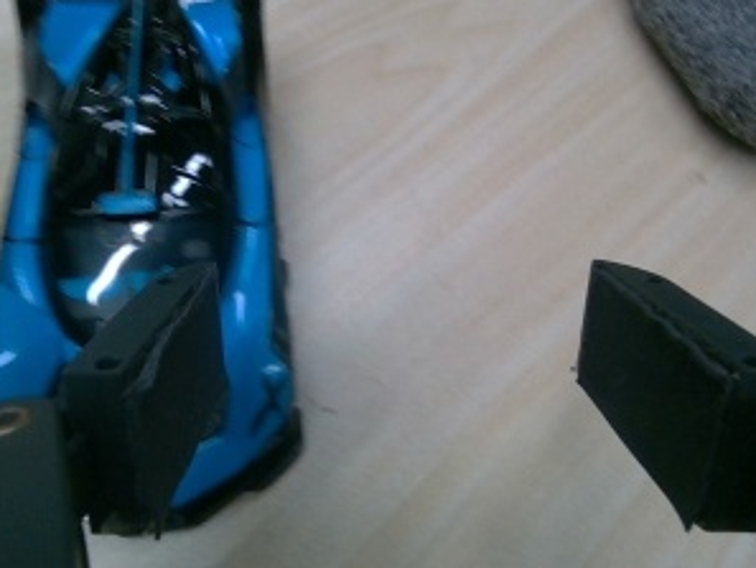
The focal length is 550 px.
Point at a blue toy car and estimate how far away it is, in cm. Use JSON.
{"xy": [143, 189], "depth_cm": 13.0}
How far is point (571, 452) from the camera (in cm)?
14.2
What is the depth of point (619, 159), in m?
0.188
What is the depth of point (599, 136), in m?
0.192
